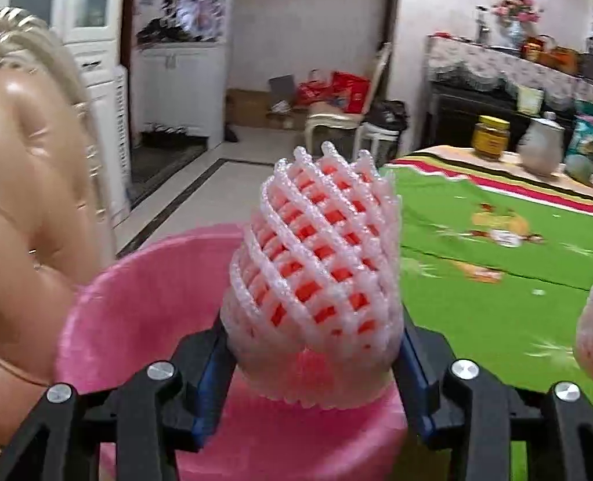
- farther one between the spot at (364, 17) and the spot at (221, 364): the spot at (364, 17)
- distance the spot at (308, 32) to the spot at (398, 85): 5.2 feet
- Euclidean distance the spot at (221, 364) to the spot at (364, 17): 13.4 feet
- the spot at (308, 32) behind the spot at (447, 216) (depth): 9.9 feet
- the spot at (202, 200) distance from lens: 7.4 feet
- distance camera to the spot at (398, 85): 8.4 feet
